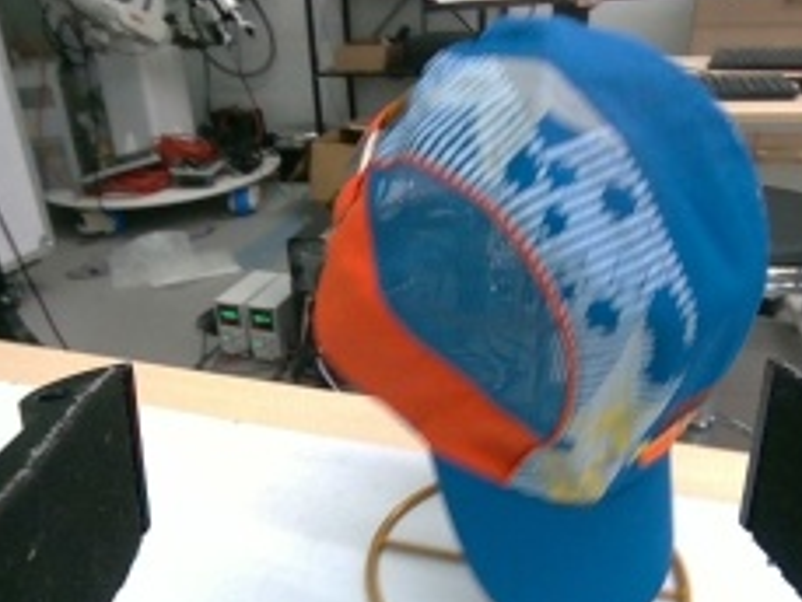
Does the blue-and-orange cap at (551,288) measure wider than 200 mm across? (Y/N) N
